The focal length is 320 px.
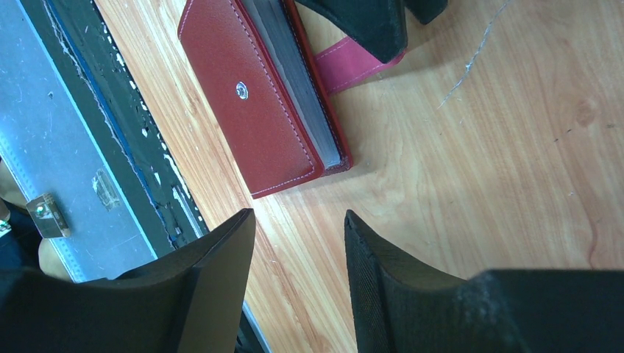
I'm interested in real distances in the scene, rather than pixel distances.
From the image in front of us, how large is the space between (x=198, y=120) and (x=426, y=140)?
165mm

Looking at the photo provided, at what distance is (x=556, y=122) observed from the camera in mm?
116

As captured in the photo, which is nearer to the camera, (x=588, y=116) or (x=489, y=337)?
(x=489, y=337)

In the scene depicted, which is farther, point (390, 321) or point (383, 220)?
point (383, 220)

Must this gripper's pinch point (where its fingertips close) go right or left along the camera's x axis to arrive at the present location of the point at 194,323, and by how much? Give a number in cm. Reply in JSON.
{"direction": "left", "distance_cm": 2.1}

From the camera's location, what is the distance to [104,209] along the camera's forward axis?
1.310 feet

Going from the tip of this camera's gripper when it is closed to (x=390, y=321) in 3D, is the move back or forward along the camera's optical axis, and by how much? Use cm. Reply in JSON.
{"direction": "back", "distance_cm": 8.8}

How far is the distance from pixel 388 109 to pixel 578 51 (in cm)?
7.1

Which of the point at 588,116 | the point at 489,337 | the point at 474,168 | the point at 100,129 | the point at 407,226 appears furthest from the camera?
the point at 100,129

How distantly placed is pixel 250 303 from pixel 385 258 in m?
0.229

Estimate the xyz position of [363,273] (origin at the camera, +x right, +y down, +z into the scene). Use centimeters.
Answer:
(1.5, 2.8, 8.9)

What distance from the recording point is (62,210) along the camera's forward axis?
0.512m

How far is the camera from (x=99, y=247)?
46.5 centimetres

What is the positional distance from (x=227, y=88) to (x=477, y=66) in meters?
0.114

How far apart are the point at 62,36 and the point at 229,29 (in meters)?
0.269

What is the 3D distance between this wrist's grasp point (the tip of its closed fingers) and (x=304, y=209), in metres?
0.056

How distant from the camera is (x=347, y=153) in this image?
168mm

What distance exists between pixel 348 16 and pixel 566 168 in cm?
10.0

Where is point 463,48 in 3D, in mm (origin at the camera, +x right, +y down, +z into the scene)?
(61, -50, 125)

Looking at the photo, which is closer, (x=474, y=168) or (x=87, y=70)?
(x=474, y=168)

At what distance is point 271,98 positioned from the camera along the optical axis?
0.139 meters

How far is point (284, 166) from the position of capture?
15.2 cm

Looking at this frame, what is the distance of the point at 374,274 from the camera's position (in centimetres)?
7.6

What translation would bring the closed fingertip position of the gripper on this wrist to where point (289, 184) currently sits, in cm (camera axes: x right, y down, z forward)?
(-0.4, -1.4, 0.8)

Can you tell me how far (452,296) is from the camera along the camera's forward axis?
0.042 m

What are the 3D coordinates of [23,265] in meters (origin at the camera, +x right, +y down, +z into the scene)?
(-0.721, 0.231, 0.793)

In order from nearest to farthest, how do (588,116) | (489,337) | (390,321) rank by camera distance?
(489,337), (390,321), (588,116)
